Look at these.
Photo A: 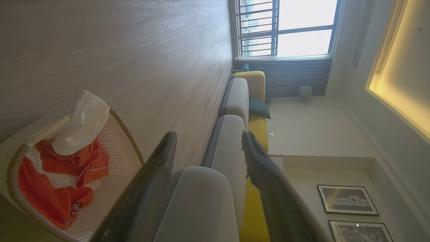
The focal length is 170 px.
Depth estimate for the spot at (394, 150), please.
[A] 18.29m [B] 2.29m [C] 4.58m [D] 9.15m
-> B
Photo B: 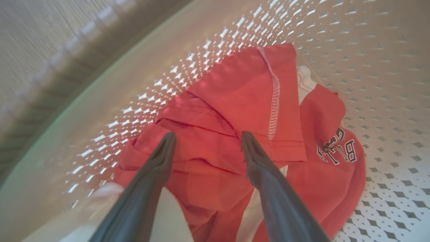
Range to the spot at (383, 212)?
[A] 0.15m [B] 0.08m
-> A
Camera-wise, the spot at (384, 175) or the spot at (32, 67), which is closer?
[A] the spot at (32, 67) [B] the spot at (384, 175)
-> B
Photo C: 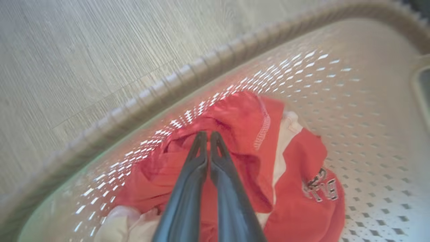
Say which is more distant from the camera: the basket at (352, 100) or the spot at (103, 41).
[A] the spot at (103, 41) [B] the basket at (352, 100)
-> A
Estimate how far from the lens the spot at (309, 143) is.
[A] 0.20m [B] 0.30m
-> A
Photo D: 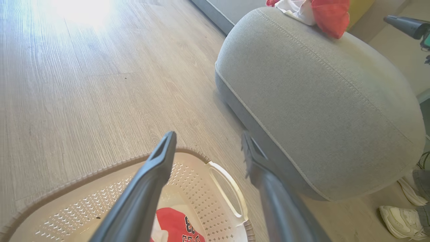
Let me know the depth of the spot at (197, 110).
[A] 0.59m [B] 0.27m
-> A
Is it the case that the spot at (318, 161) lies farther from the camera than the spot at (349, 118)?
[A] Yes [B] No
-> A
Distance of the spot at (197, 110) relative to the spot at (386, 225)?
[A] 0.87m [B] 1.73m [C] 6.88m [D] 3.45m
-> A
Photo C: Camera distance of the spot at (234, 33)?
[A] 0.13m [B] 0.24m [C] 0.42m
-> B
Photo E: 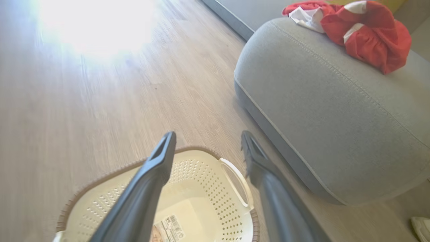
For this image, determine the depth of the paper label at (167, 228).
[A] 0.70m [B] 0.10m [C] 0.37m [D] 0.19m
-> C
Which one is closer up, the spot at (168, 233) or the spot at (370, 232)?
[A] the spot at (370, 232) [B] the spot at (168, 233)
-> B
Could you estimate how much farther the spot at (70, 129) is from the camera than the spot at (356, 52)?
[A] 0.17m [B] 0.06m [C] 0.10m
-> C
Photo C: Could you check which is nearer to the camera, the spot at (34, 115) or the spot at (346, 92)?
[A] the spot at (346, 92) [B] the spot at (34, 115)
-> A
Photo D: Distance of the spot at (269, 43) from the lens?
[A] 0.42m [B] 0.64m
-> A
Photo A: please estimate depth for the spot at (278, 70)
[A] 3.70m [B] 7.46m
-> A
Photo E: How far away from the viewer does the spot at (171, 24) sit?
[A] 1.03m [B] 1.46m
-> A
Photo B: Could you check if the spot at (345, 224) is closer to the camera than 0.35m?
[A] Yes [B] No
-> A
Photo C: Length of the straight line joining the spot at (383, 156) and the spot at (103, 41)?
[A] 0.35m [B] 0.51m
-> A
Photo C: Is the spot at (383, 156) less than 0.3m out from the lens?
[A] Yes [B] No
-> A
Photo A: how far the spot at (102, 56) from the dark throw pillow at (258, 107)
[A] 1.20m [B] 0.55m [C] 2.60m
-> C
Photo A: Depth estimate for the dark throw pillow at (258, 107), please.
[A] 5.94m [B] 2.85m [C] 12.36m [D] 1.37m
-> B
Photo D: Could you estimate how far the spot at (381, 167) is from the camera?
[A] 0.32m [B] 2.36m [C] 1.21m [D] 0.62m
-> A
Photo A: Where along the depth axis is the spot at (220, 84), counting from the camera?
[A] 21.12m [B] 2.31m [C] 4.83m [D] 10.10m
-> B
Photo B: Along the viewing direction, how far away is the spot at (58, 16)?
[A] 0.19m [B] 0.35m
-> A
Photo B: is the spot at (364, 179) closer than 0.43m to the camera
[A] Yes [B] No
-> A
